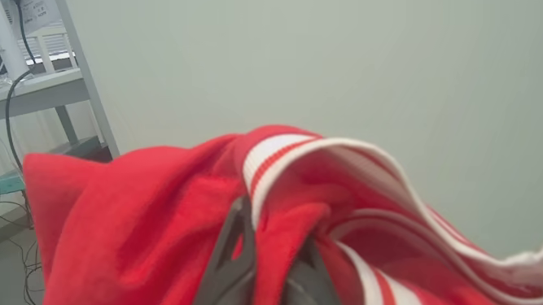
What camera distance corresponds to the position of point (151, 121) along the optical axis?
71.3 centimetres

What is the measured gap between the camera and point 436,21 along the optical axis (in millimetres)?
495

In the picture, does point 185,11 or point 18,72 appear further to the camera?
point 18,72

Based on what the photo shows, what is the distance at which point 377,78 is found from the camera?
54.4cm

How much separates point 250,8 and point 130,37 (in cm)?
22.3

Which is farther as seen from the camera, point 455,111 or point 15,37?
point 15,37

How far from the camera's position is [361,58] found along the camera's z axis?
54.3 centimetres

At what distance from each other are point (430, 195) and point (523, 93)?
175 mm

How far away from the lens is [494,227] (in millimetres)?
546

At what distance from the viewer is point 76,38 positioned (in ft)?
2.321

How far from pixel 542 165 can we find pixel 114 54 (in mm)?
669

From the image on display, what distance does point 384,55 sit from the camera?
1.741ft

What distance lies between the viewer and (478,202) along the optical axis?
1.786 ft

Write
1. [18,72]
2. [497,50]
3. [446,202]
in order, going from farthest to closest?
1. [18,72]
2. [446,202]
3. [497,50]

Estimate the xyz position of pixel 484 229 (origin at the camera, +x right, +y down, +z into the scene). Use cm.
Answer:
(30.0, 10.9, 55.2)

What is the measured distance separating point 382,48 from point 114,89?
1.533 ft

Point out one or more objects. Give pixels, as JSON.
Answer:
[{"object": "garment", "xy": [140, 293]}]

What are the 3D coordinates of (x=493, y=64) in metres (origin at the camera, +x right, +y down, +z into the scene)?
(0.268, -0.106, 0.486)
